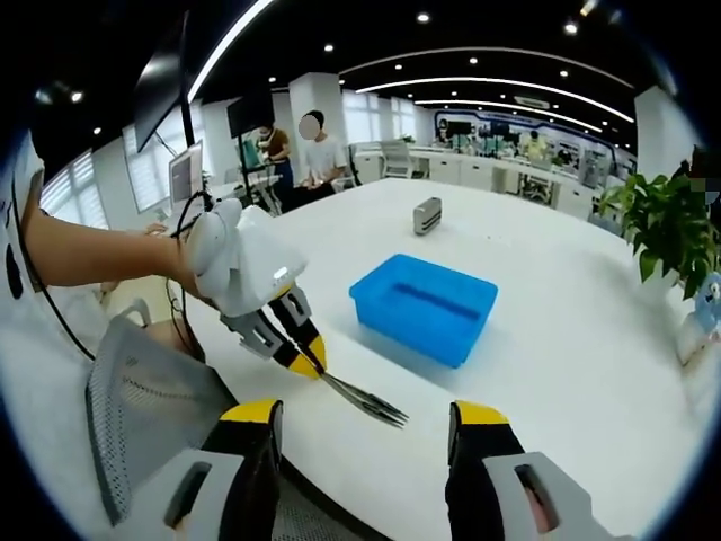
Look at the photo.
is the camera less than 80 inches away from the surface at [404, 159]
(a) No
(b) Yes
(a) No
is the camera less than 6.4 inches away from the container located at [424, 306]
(a) Yes
(b) No
(b) No
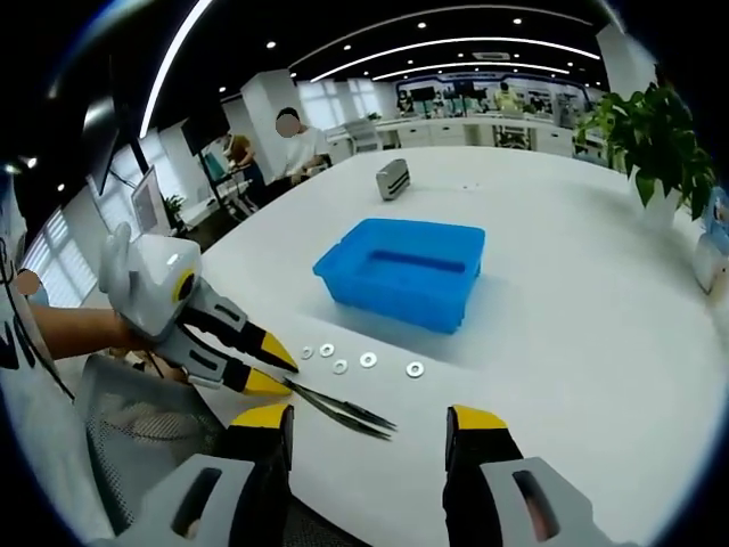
is the camera less than 20 inches away from the surface at [486, 245]
(a) Yes
(b) No
(a) Yes
is the camera less than 33 inches away from the surface at [238, 260]
(a) Yes
(b) No
(a) Yes
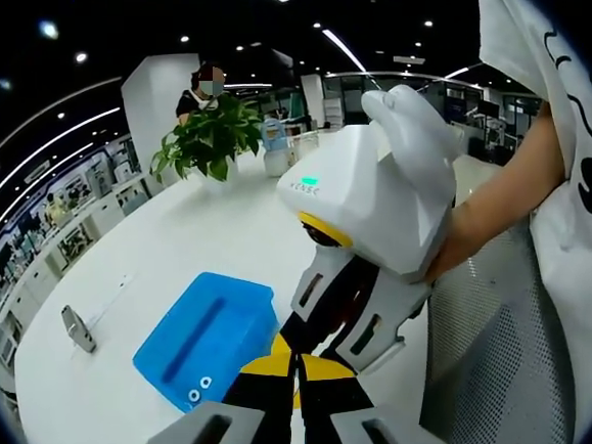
is the camera less than 20 inches away from the blue container located at [205, 337]
(a) Yes
(b) No
(a) Yes
is the camera less than 1 inch away from the surface at [378, 136]
(a) Yes
(b) No
(b) No
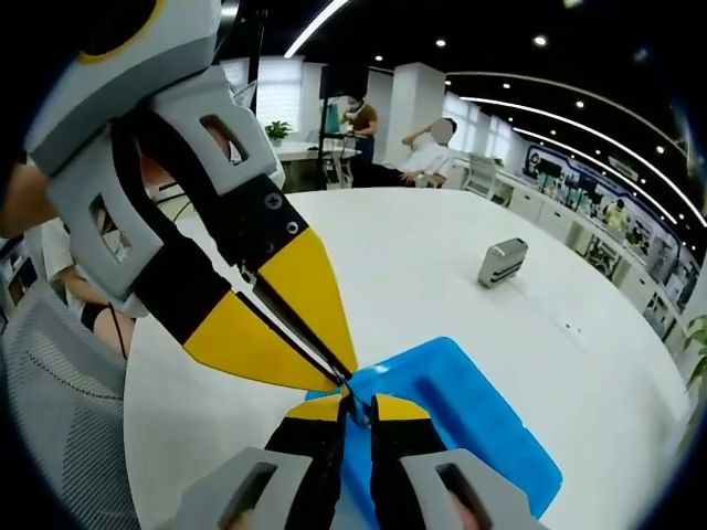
is the camera less than 7 inches away from the surface at [350, 277]
(a) No
(b) Yes
(a) No
is the camera less than 4 inches away from the tweezers located at [299, 329]
(a) No
(b) Yes
(b) Yes
